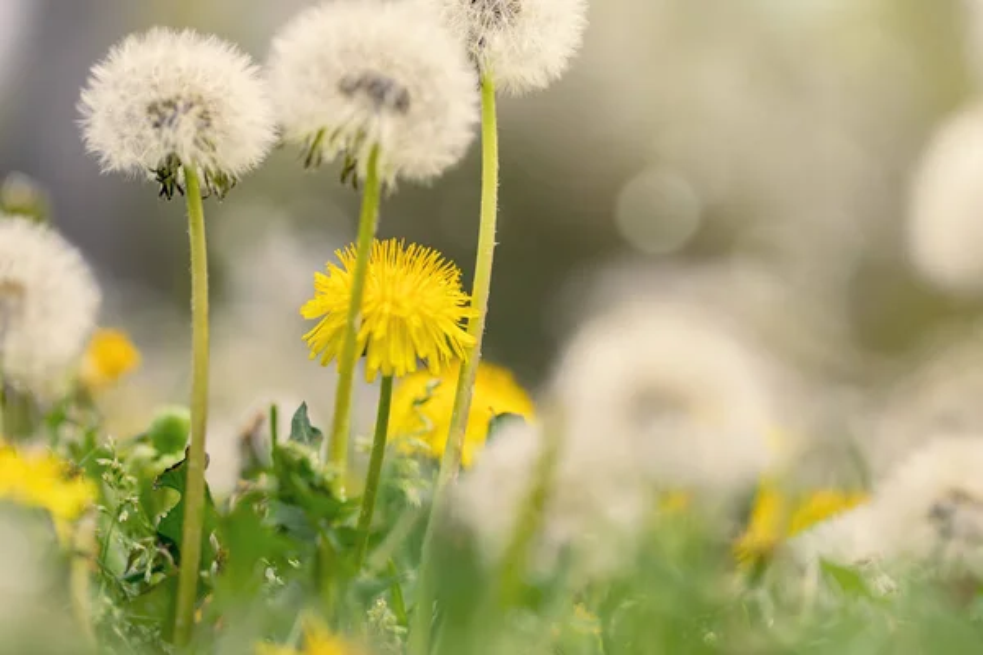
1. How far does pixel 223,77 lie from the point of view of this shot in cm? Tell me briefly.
Approximately 35.3 cm.
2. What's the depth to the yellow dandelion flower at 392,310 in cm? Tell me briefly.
Depth: 36.9 cm.
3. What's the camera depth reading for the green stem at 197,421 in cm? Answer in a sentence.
That's 33.8 cm.
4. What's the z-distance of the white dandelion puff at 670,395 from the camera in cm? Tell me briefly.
37.0 cm from the camera.
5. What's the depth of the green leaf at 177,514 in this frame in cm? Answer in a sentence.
The depth is 37.1 cm.
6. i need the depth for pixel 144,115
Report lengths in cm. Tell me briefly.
Somewhere near 34.7 cm.
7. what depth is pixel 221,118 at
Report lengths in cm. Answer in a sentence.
That's 34.9 cm.
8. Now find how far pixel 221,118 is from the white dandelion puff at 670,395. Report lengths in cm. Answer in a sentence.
It's about 10.5 cm.
